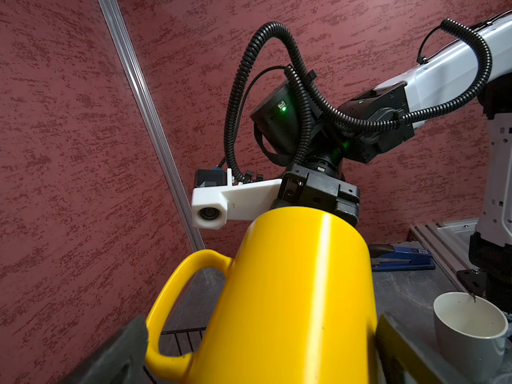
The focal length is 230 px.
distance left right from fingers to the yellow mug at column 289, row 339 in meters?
Right by 0.010 m.
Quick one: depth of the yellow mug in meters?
0.081 m.
